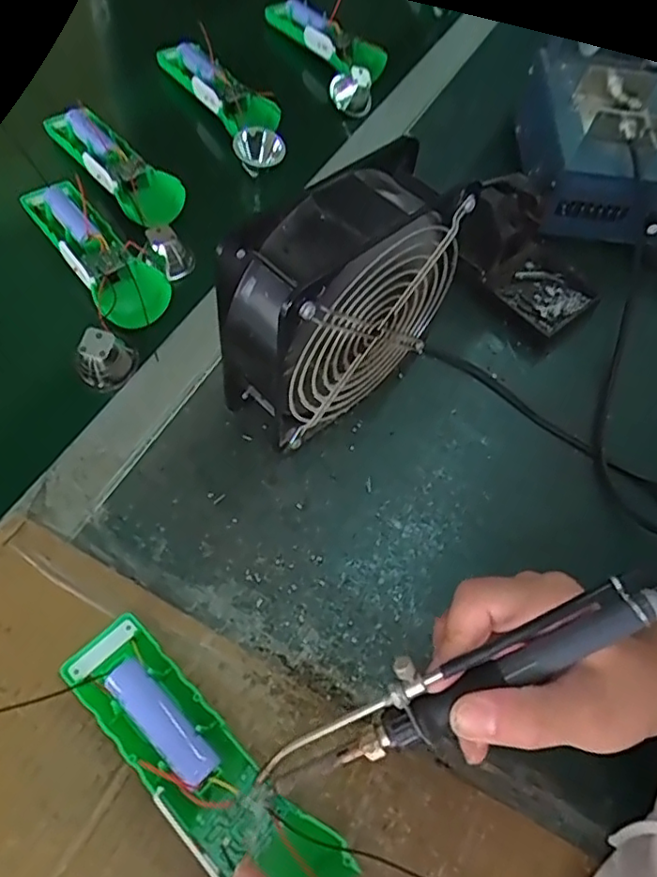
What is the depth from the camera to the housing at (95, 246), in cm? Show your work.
Edge pixels: (30, 191), (158, 320)
True size parallel to the image plane ≈ 13.3 cm
Size in the image = √((158 − 30)² + (320 − 191)²) = 182 px
Focal length ≈ 620 px
Depth = focal length × true size ÷ size in the image = 620 × 13.3 ÷ 182 = 45.3 cm
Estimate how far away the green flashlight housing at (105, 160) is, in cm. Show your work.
Edge pixels: (48, 117), (177, 218)
True size parallel to the image plane ≈ 12.8 cm
Size in the image = √((177 − 48)² + (218 − 117)²) = 164 px
Depth = focal length × true size ÷ size in the image = 620 × 12.8 ÷ 164 = 48.4 cm
